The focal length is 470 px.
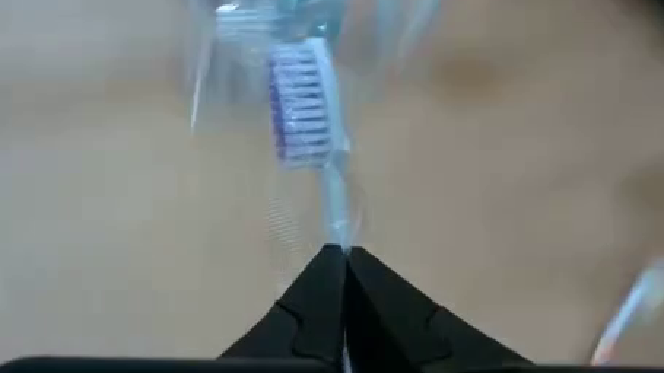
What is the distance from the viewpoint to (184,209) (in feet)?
0.824

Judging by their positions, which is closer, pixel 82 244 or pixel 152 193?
pixel 82 244

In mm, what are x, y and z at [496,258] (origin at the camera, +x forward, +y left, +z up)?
(292, -99, -43)

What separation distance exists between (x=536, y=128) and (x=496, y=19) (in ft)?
0.377

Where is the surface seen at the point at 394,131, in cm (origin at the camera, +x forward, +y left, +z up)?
(31.9, -4.1, 3.7)

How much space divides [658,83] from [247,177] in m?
0.379

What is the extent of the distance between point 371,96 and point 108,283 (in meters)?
0.205

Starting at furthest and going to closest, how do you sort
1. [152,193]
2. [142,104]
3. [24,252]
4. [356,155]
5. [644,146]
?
[644,146]
[356,155]
[142,104]
[152,193]
[24,252]

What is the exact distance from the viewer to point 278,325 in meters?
0.067

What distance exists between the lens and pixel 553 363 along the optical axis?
26.9cm

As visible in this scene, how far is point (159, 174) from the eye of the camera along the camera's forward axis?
10.10 inches

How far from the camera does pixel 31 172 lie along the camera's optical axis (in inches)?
9.28

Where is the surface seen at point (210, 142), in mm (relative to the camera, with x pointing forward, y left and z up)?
(276, 72, 26)

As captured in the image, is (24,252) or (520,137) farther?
(520,137)

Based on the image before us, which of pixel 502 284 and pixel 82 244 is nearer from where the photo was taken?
pixel 82 244

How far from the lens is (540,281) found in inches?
11.53

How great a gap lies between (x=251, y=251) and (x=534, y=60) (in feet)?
0.959

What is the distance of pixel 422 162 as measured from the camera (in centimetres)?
31.3

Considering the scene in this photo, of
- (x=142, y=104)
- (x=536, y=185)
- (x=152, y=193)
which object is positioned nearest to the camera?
(x=152, y=193)

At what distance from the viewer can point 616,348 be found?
28.4cm

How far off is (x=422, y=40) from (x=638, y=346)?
0.821 feet

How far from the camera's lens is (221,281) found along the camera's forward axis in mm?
238

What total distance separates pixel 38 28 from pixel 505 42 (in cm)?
34.9
